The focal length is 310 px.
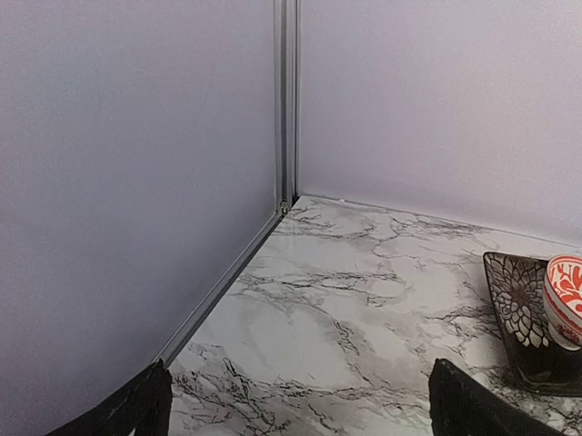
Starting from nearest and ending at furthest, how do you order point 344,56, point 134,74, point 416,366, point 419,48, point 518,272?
point 134,74 → point 416,366 → point 518,272 → point 419,48 → point 344,56

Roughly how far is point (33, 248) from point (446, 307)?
0.354 m

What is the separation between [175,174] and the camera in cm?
27.5

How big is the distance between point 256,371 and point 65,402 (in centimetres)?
15.9

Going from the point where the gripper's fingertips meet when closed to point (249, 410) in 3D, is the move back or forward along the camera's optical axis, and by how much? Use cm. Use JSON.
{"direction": "forward", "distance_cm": 10.2}

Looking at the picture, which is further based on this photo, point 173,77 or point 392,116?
point 392,116

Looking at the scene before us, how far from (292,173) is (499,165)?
34.1cm

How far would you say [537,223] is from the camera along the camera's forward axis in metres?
0.405

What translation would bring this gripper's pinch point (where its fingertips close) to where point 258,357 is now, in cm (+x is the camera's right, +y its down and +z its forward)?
(-3.3, 5.7, 14.4)

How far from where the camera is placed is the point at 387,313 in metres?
0.279

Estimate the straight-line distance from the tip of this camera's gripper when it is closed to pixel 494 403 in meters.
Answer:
0.061

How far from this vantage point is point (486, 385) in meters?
0.199

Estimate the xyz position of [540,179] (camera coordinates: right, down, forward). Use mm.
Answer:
(384, -71, 375)

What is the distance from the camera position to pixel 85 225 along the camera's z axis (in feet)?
0.601

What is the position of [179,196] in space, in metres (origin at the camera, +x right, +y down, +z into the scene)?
(-0.115, -0.027, 0.286)

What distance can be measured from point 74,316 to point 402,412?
252 mm

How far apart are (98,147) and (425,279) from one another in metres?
0.337

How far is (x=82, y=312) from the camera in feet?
0.603

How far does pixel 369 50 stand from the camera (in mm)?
391

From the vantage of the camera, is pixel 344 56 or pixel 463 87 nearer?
pixel 463 87

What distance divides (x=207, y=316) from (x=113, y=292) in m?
0.097

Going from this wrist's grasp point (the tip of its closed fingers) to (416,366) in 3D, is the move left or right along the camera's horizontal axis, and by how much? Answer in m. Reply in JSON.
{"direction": "right", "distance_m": 0.099}

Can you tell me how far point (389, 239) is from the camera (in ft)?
1.285

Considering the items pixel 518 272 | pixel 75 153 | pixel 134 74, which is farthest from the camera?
pixel 518 272

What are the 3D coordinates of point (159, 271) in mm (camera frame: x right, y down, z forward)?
(-130, 44, 269)

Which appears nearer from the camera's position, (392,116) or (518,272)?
(518,272)

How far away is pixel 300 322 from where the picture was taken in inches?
10.72
